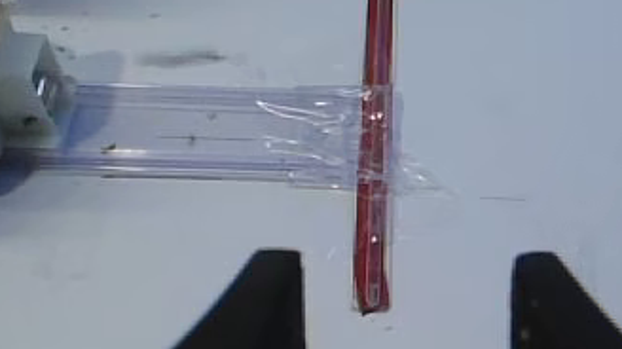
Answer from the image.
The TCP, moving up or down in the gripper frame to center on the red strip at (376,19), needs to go 4cm down.
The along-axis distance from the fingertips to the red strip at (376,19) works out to 25cm.
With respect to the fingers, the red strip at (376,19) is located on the left.
